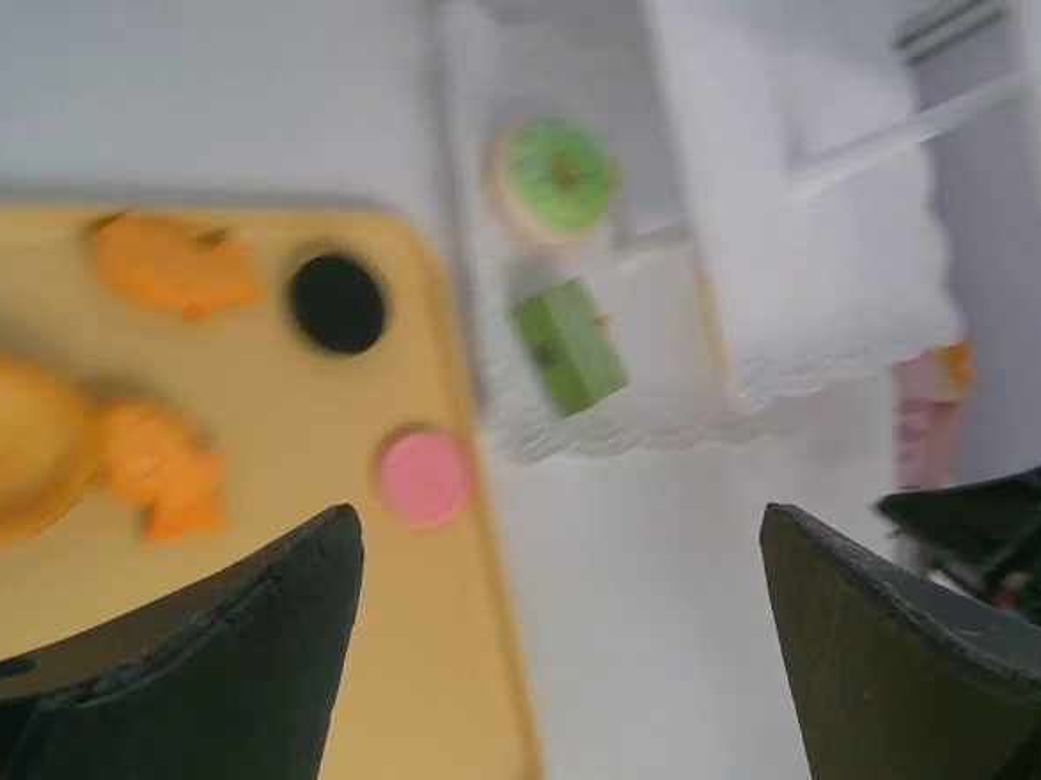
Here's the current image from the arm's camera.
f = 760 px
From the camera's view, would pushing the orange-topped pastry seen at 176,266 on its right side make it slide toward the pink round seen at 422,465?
no
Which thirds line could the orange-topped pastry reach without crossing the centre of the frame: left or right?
left
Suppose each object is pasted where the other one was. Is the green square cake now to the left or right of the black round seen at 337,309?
left
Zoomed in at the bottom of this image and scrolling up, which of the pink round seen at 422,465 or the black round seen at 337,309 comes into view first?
the pink round
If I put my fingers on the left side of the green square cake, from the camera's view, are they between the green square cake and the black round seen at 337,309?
yes
